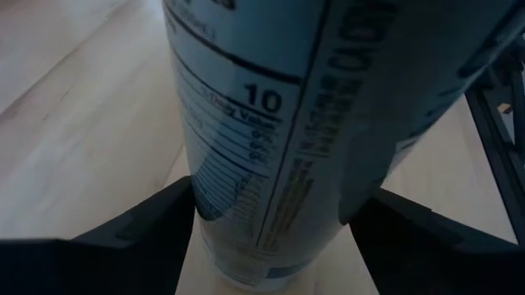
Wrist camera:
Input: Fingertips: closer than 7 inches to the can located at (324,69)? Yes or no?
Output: Yes
